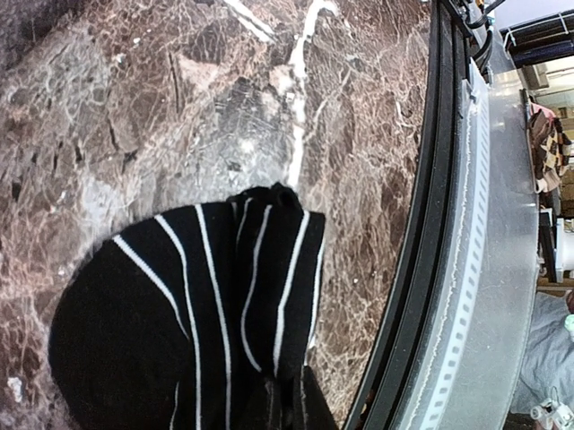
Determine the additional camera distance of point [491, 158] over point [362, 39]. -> Roughly 11.2 cm
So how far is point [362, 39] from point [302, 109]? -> Roughly 7.3 cm
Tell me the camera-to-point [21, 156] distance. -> Roughly 6.1 cm
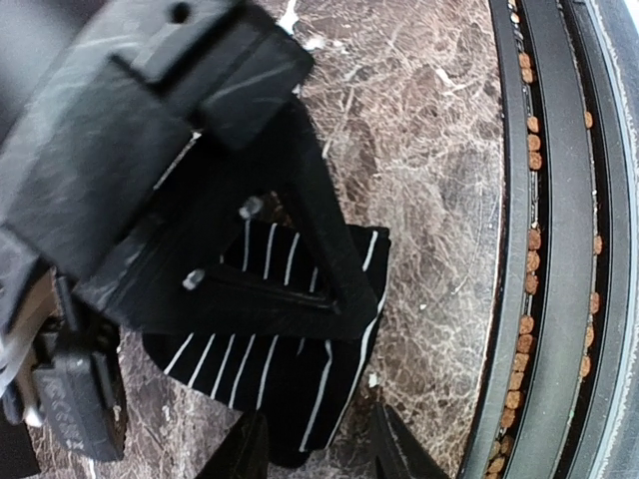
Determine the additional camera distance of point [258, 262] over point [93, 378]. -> Roughly 6.9 cm
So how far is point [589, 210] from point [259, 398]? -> Roughly 15.8 cm
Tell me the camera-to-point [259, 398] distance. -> Roughly 13.4 cm
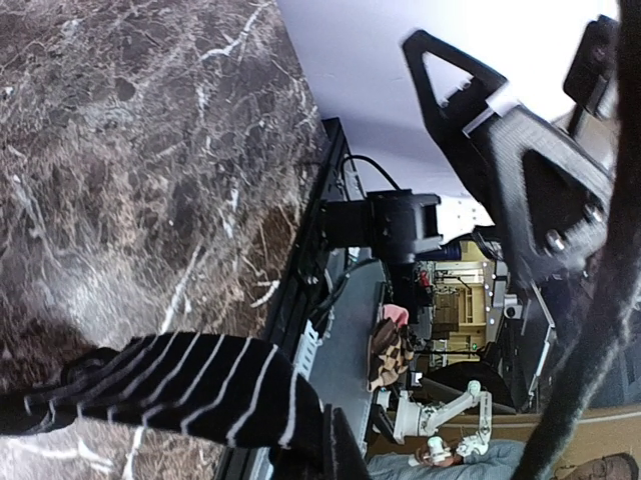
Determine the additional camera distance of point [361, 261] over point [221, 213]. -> Roughly 33.2 cm
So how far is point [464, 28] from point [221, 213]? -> Roughly 43.0 cm
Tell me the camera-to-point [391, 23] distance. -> Roughly 42.2 cm
